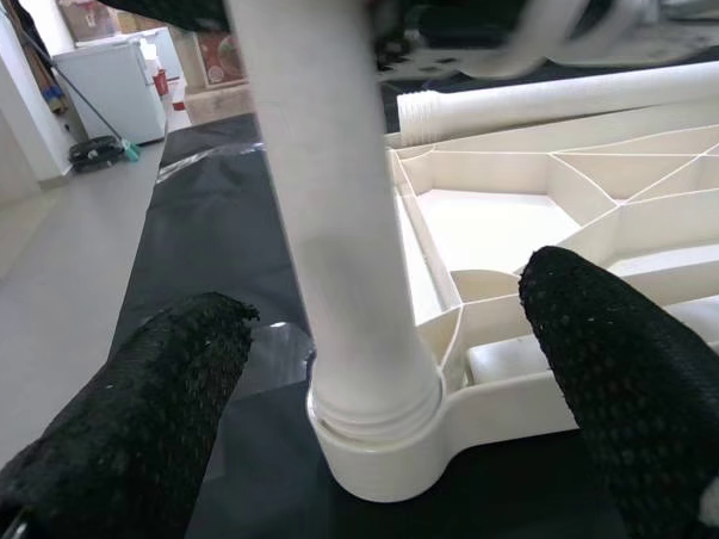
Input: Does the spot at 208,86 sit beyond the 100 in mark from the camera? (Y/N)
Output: N.
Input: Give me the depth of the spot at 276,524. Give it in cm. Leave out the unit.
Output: 20.3
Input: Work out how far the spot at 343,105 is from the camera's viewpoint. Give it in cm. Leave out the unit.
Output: 13.3
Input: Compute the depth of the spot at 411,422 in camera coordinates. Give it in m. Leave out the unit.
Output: 0.183
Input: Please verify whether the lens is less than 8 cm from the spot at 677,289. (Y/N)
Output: N.
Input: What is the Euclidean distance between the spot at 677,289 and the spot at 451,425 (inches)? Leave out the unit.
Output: 4.5
